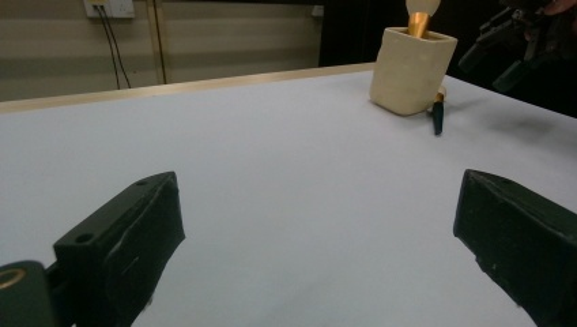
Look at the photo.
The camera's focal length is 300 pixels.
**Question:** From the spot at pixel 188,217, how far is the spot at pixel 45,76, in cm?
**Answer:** 134.6 cm

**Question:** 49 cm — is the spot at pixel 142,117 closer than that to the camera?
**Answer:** yes

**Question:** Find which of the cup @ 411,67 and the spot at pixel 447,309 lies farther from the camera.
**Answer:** the cup @ 411,67

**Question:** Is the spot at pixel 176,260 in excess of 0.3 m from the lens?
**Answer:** no

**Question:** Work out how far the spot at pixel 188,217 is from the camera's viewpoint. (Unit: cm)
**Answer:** 23.2 cm

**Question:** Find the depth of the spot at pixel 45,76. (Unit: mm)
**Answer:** 1165 mm

